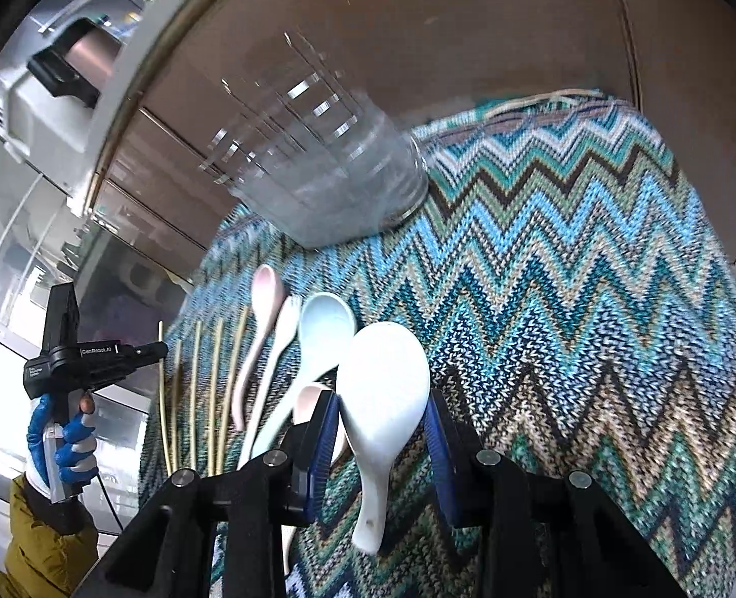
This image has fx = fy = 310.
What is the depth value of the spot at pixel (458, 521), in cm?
Approximately 6.0 cm.
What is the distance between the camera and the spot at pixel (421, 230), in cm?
I'd estimate 22.6 cm.
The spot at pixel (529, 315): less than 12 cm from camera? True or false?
False
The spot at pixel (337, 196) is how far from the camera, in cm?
Somewhere near 21.8 cm.
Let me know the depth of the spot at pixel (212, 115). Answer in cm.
33.2 cm, roughly.
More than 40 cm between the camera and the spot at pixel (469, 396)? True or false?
False
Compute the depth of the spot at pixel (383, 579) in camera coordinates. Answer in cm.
About 12.2 cm.
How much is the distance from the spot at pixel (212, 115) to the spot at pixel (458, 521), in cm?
Just about 47.1 cm.
